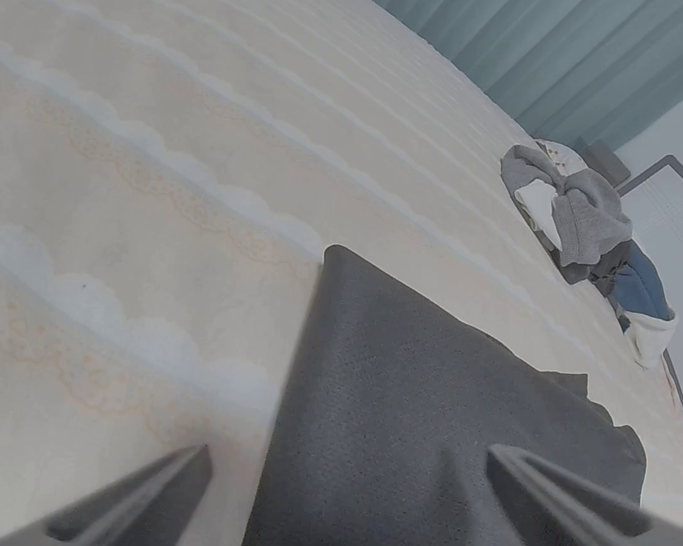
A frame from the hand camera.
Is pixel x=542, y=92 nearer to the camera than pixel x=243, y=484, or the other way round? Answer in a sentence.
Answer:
Pixel x=243, y=484 is in front.
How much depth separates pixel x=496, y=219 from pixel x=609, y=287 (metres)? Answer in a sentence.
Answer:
My estimate is 0.192 meters.
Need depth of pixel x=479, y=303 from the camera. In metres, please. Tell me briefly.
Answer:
0.215 meters from the camera.
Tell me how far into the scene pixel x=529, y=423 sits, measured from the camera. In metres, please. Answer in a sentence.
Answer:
That's 0.155 meters.
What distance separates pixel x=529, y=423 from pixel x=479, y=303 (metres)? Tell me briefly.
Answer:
Approximately 0.087 meters.
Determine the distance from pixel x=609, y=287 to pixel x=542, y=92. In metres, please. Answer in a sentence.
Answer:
I'd say 1.216 meters.
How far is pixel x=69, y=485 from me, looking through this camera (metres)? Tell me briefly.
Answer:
Estimated at 0.058 meters.
